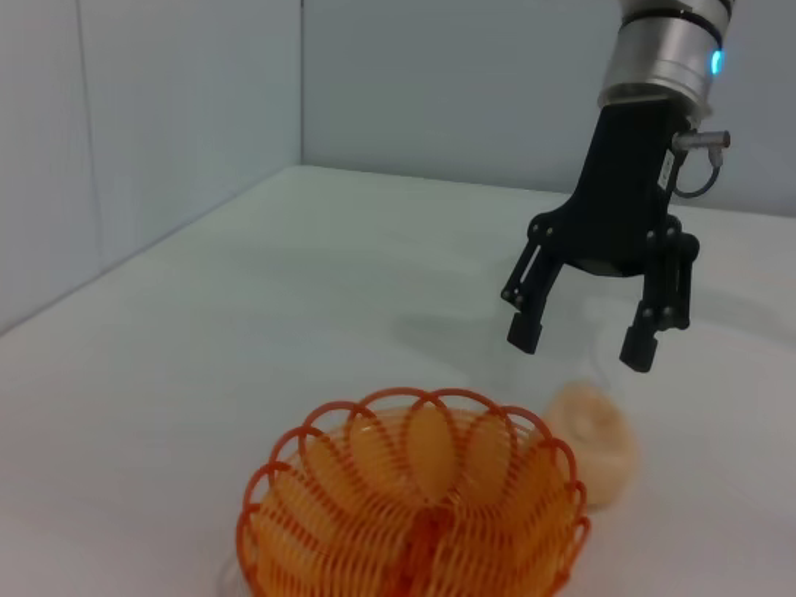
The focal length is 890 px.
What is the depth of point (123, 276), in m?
0.700
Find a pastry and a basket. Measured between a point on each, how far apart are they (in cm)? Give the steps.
Pastry: at (593, 438), depth ≈ 44.2 cm
Basket: at (416, 501), depth ≈ 41.4 cm
Offset in the image plane ≈ 9.3 cm
Depth offset = 44.2 − 41.4 = 2.8 cm
Total distance = √(offset in the image plane² + depth offset²) = √(9.3² + 2.8²) = 9.7 cm
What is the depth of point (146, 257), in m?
0.738
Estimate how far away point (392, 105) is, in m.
0.962
